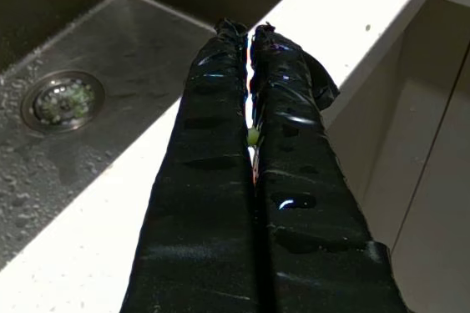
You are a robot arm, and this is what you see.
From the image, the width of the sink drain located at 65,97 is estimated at 11 cm.
